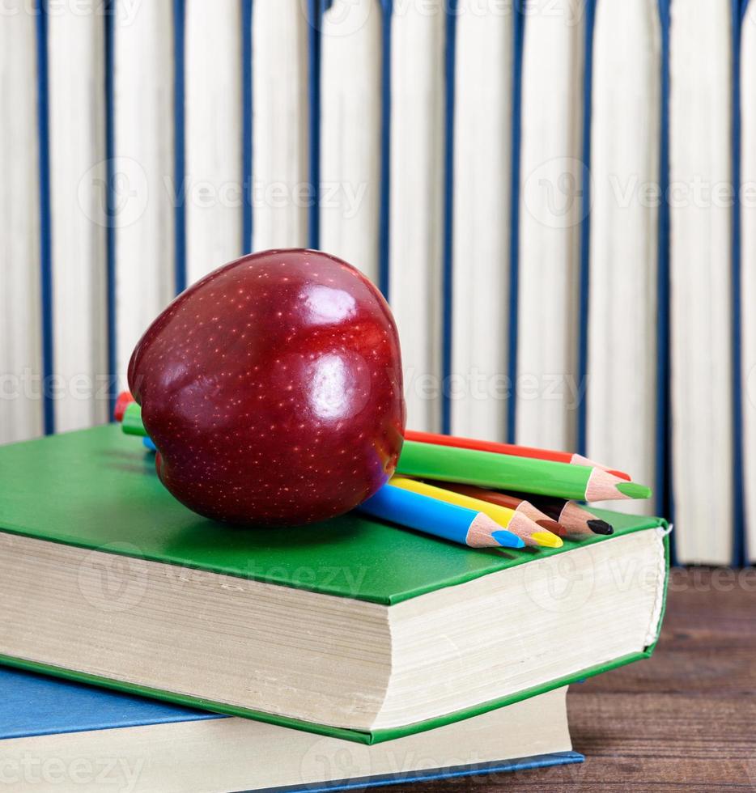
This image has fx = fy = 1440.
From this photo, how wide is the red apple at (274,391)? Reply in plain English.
Close to 8 cm.
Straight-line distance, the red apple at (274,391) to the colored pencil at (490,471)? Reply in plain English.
Close to 8 cm.
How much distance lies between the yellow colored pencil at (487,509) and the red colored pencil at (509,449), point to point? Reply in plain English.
4 cm or so.
